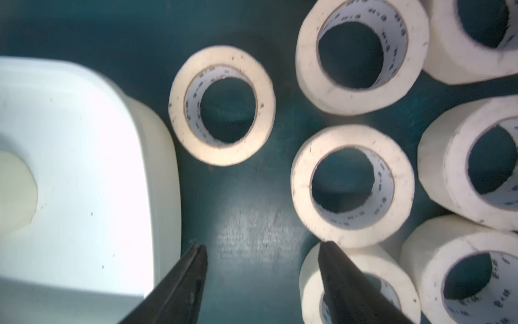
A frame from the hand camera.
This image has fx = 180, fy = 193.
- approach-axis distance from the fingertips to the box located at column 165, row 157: 0.113 metres
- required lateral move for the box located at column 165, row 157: Left
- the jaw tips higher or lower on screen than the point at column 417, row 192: Lower
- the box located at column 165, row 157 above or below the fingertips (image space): Above
